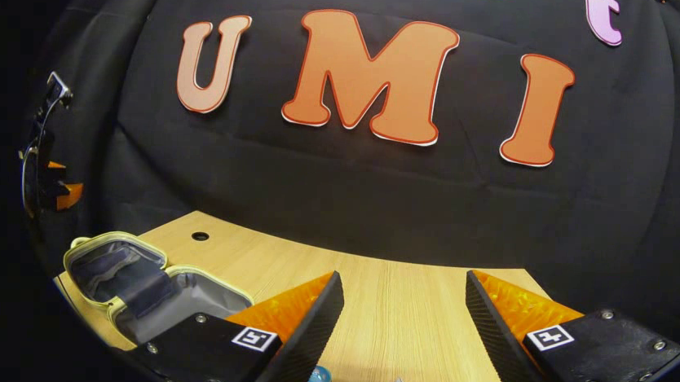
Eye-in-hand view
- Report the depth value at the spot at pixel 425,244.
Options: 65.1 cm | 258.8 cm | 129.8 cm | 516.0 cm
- 65.1 cm
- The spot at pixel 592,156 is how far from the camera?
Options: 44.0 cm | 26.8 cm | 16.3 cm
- 44.0 cm
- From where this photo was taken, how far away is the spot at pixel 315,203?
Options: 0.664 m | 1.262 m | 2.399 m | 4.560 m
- 0.664 m
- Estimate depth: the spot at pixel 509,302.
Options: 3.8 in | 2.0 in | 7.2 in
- 3.8 in
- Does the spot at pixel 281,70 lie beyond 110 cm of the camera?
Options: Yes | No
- No
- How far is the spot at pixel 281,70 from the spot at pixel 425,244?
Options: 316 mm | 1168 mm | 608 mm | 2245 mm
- 608 mm
